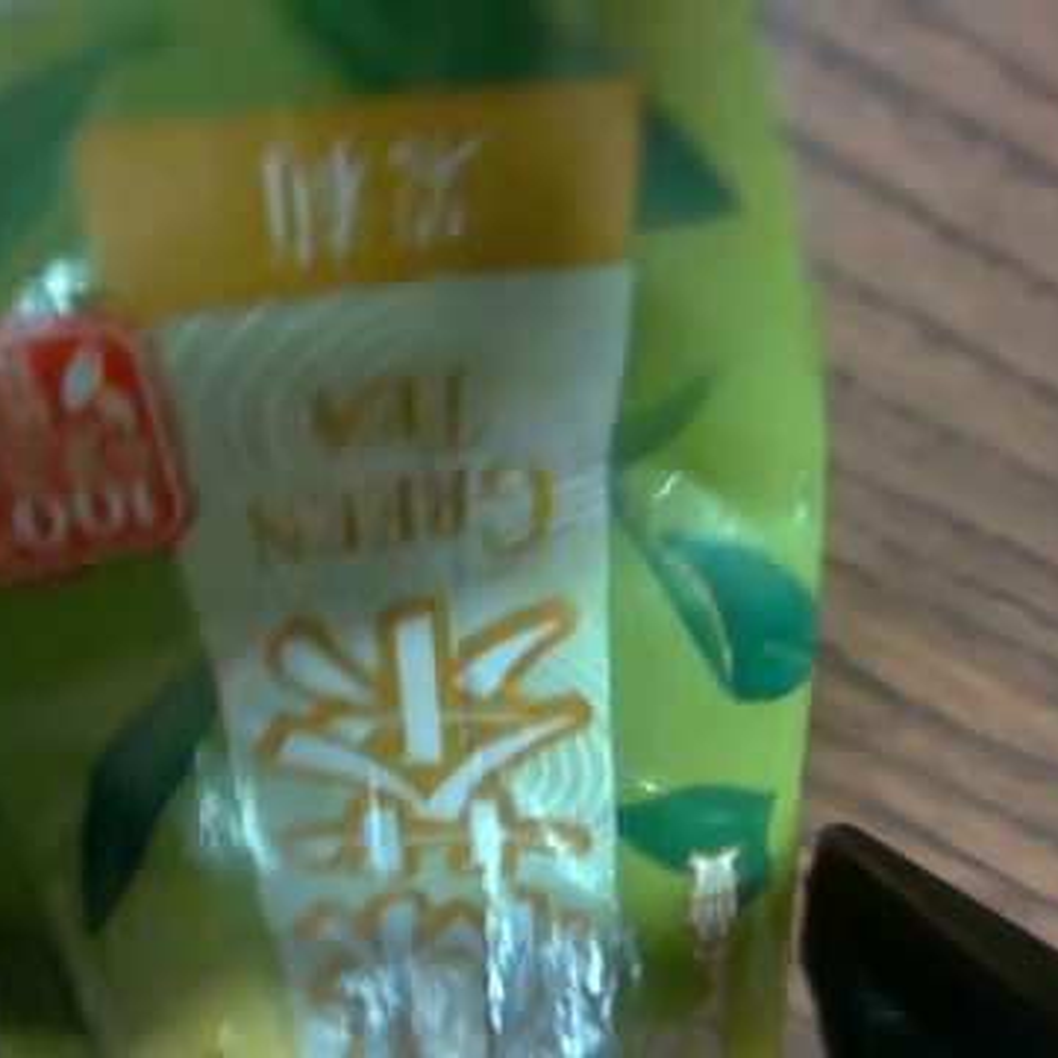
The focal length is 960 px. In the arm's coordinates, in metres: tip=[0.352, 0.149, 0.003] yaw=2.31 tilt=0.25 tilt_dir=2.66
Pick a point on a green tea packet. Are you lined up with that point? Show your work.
Green tea packet: at (189, 407)
Where the gripper would land: (403, 813)
Error right in the picture ≈ -0.019 m
Error up in the picture ≈ 0.051 m
Picture right, in the arm's axes = (cos(yaw), sin(yaw)) = (cos(2.31), sin(2.31)) = (-0.674, 0.739)
Picture up, in the arm's axes = (-sin(yaw), cos(yaw)) = (-0.739, -0.674)
Move = error right × picture right + error up × picture up = -0.019 × (-0.674, 0.739) + 0.051 × (-0.739, -0.674) = (-0.025, -0.048) m
Target = tip + move = (0.352, 0.149) + (-0.025, -0.048) = (0.327, 0.101) m
Distance to move = √((-0.025)² + (-0.048)²) = 0.054 m
Lined up (within 0.02 m)? 0.054 ≥ 0.02, so no
